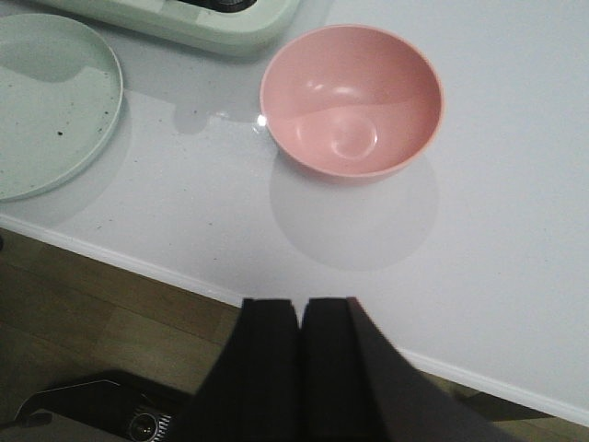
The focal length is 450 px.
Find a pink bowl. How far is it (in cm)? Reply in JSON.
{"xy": [351, 96], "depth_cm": 37.9}
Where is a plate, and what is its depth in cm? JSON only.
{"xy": [60, 71], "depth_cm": 40.5}
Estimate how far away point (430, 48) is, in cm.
42.6
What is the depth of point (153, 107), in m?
0.40
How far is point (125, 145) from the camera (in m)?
0.38
